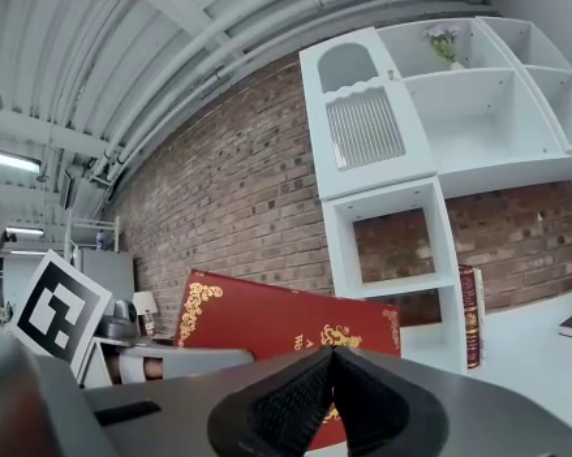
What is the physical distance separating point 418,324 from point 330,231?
1.533 feet

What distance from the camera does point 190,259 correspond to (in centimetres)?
130.3

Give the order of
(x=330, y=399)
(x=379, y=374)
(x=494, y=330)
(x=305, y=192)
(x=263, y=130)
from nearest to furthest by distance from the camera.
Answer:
1. (x=379, y=374)
2. (x=330, y=399)
3. (x=494, y=330)
4. (x=305, y=192)
5. (x=263, y=130)

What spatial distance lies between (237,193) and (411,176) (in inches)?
36.74

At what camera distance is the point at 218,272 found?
3.756 ft

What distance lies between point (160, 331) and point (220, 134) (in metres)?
1.60

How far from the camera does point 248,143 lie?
3.817 feet

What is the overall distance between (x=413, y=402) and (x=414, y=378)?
0.02m

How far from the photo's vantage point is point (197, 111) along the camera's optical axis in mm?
1597

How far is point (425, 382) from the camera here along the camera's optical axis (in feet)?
0.16

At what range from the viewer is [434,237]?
459 mm

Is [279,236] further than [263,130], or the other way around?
[263,130]

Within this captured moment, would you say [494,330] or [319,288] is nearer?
[494,330]

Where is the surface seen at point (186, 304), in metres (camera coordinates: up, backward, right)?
(-0.063, -0.162, -0.089)

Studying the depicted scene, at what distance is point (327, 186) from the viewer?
19.69 inches

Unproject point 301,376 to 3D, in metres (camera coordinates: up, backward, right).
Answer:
(-0.062, -0.070, 0.004)

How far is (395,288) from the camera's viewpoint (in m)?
0.39

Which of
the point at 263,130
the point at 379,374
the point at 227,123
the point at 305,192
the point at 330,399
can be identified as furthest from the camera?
the point at 227,123

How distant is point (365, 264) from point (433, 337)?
36.7cm

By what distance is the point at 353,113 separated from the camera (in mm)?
504

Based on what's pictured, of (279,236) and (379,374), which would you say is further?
(279,236)

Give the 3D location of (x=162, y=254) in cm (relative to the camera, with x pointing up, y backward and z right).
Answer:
(-18.9, -153.0, -100.8)

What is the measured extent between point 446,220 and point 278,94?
3.913ft
